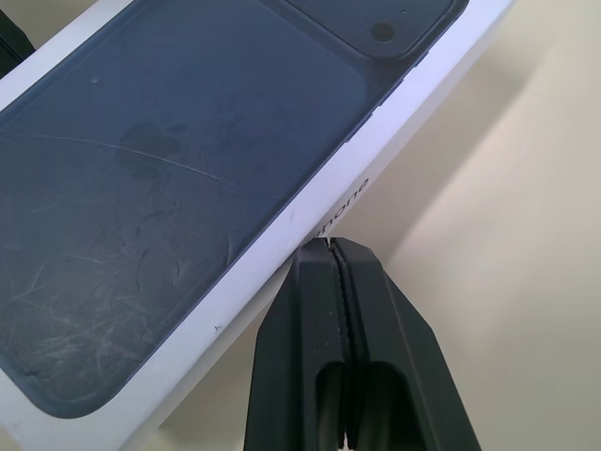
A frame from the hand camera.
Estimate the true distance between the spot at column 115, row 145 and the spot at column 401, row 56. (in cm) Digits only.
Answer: 8.1
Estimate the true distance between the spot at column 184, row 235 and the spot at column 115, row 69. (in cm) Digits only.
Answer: 5.5
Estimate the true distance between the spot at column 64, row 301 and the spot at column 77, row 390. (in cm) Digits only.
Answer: 2.0
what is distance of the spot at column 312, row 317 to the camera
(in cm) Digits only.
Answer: 6.4
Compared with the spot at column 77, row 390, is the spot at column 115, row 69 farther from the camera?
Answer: yep
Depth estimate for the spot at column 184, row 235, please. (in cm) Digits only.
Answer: 9.0
